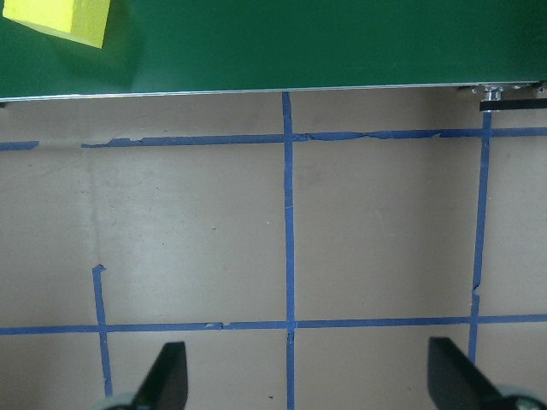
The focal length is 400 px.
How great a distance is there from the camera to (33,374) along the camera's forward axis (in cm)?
52.9

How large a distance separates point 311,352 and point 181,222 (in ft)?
0.79

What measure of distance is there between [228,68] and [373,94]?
179 mm

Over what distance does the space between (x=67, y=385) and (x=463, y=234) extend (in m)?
0.56

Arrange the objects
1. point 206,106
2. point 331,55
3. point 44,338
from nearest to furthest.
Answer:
1. point 331,55
2. point 206,106
3. point 44,338

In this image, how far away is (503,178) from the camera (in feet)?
1.59

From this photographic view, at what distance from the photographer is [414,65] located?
0.39 m

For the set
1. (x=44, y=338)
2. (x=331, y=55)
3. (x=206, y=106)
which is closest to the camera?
(x=331, y=55)

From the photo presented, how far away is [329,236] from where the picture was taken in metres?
0.50

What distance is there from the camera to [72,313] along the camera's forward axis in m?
0.52

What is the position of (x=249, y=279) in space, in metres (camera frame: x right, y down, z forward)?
(-0.036, 0.097, 0.507)

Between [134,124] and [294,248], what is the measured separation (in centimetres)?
24.7

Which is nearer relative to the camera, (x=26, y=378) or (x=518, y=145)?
(x=518, y=145)

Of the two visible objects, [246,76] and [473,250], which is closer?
[246,76]

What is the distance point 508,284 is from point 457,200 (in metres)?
0.13

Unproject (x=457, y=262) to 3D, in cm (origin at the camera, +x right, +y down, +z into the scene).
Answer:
(23.0, 7.4, 50.3)

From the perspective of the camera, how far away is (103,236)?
19.60 inches

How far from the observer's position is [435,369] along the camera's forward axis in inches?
5.42

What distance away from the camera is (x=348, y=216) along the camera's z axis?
494 millimetres

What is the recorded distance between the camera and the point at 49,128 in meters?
0.48

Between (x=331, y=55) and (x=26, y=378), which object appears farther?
(x=26, y=378)

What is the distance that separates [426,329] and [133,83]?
0.46 metres

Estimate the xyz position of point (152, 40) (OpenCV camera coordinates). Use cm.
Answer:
(-12.3, -16.3, 39.2)
